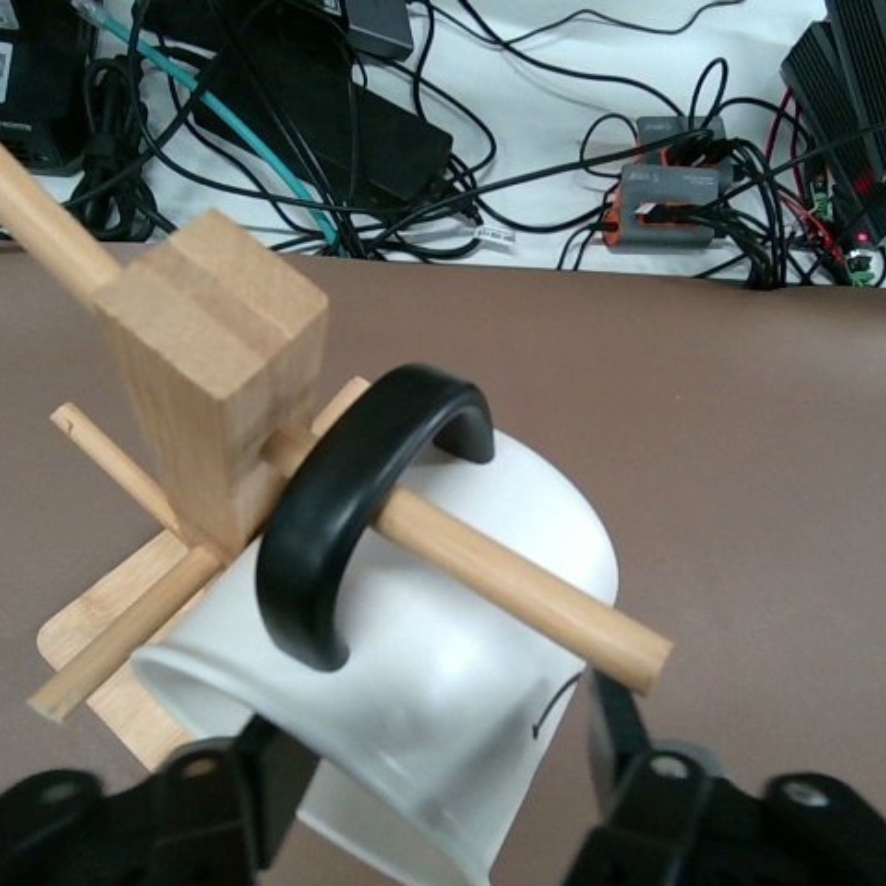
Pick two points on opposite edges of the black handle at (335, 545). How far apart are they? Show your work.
Real size: about 5.2 cm
Opposite edges: (270, 636), (456, 378)
Apparent size = sqrt((456 - 270)^2 + (636 - 378)^2) = 318 px
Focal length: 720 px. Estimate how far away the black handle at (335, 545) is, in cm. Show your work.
Distance = focal length * real size / apparent size = 720 * 5.2 / 318 = 11.8 cm
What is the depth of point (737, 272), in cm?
64.3
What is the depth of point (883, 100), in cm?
65.4
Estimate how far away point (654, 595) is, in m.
0.490
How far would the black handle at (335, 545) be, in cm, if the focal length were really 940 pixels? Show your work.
Distance = focal length * real size / apparent size = 940 * 5.2 / 318 = 15.4 cm
